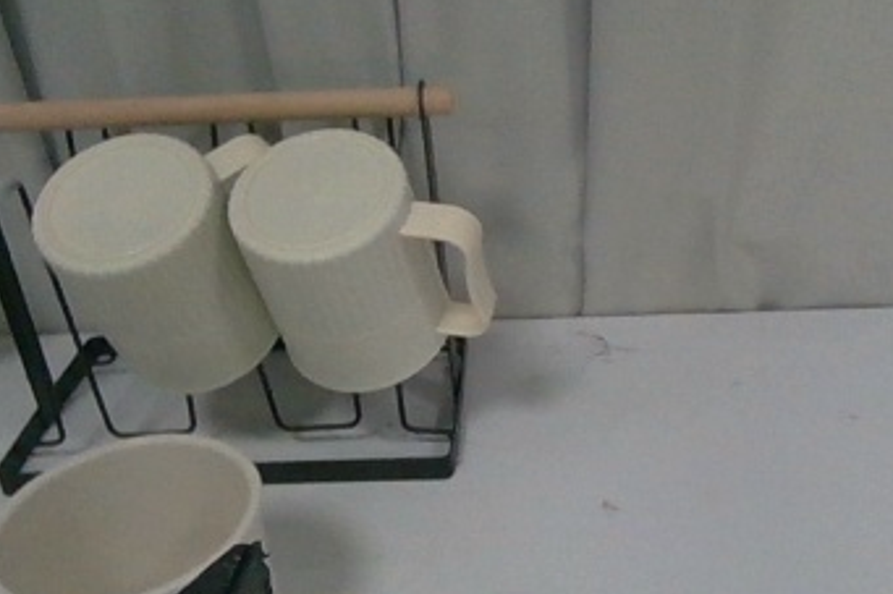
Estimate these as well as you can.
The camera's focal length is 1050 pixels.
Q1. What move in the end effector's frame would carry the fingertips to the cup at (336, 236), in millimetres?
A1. Left by 100 mm, down by 110 mm, forward by 297 mm.

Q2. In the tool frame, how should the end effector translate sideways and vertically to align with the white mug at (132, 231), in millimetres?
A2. Left by 183 mm, down by 109 mm.

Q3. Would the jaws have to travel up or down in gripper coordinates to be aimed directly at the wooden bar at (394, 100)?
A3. Down.

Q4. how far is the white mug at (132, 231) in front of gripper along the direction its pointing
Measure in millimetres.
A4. 301 mm.

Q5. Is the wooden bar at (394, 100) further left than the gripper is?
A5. Yes.

